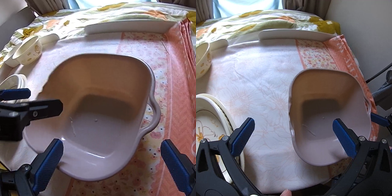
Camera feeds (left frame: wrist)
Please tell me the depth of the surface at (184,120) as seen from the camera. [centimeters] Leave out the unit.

14.1

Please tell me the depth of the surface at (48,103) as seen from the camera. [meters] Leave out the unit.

0.117

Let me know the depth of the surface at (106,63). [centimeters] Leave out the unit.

17.0

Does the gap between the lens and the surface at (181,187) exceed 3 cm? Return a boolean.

True

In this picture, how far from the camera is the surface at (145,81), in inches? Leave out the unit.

5.4

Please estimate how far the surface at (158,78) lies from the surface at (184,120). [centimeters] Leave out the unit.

8.4

